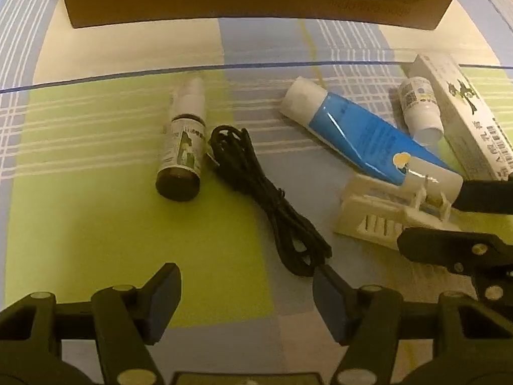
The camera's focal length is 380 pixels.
From where this photo was taken, how far away is the table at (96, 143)? [millimeters] A rough figure will do.
Answer:
224 millimeters.
From where this photo was taken, how far away is the dark dropper bottle? [millimeters] A rough figure will do.
Answer:
200 millimeters.
To pick up the dark dropper bottle, how wide is it across? [millimeters] A rough figure will do.
Answer:
24 millimeters.
